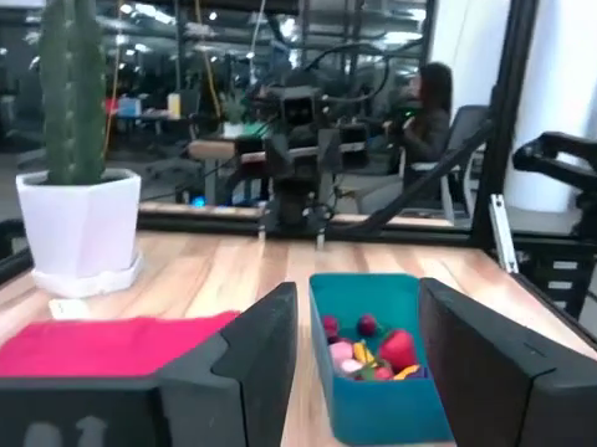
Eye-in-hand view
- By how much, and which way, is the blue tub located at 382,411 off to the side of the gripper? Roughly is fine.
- 4 cm right
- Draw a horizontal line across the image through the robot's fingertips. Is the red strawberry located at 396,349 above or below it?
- below
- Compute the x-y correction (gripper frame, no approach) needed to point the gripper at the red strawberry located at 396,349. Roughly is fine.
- 6 cm right / 19 cm down
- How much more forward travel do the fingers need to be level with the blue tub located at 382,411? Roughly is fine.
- approx. 14 cm
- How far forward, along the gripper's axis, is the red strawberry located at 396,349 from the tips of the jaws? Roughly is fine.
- approx. 23 cm
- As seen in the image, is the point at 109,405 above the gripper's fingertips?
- no
